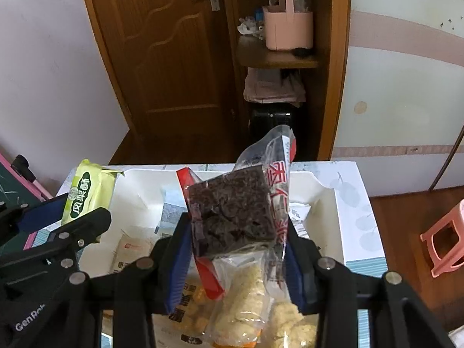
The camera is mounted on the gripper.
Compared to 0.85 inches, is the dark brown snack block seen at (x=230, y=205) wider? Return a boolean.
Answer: True
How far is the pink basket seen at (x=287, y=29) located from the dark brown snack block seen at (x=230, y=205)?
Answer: ~30.8 inches.
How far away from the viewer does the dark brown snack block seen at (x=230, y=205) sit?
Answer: ~4.3 inches.
